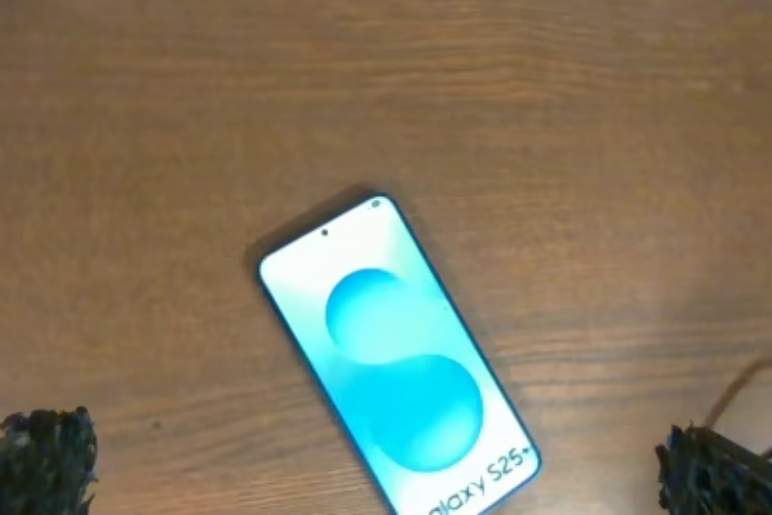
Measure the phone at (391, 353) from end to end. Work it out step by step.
Real size ~ 15.7 cm
Edge pixels: (318, 226), (482, 511)
Apparent size = sqrt((482 - 318)**2 + (511 - 226)**2) = 329 px
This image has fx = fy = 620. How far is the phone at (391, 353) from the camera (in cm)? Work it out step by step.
Distance = focal length * real size / apparent size = 620 * 15.7 / 329 = 29.6 cm
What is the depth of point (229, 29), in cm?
30.8
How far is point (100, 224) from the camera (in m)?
0.283
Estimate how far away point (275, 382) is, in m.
0.289
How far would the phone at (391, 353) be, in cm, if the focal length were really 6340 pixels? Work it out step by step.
Distance = focal length * real size / apparent size = 6340 * 15.7 / 329 = 302.5 cm
